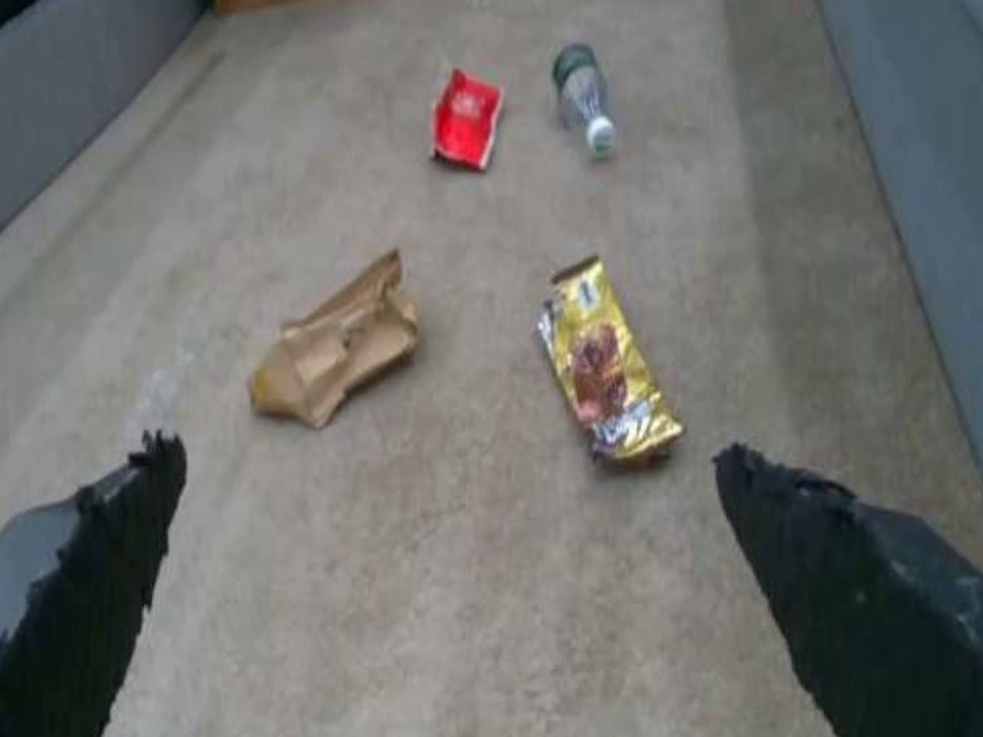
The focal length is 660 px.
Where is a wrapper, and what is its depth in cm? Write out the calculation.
Pixel: (607, 364)
Edge pixels: (560, 388), (640, 349)
Apparent span = √((640 − 560)² + (388 − 349)²) = 89 px
Real span ≈ 7.6 cm
Depth = focal length × real span ÷ apparent span = 660 × 7.6 ÷ 89 = 56.4 cm
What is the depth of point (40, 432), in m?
0.739
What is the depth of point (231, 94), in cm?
125.5
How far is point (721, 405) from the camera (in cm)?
55.3
